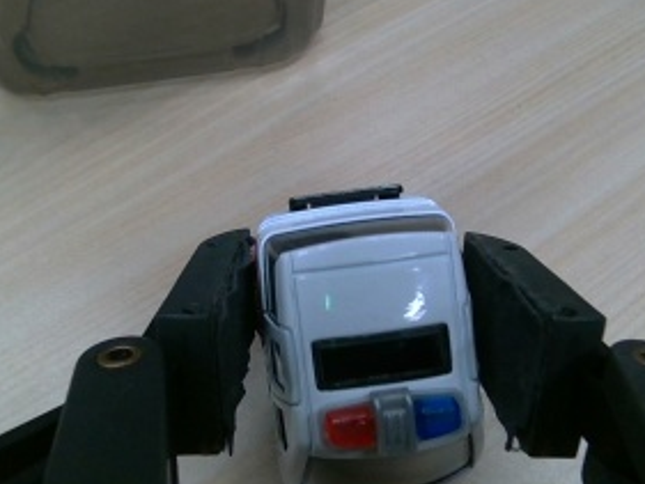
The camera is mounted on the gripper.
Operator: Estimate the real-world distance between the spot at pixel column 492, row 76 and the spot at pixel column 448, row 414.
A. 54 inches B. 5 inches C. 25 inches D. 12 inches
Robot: B
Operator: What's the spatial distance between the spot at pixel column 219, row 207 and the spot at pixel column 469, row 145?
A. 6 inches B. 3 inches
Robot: B
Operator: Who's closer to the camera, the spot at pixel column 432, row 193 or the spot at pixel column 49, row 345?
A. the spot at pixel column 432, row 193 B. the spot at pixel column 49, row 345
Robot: B
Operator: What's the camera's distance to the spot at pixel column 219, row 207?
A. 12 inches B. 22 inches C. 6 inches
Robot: C
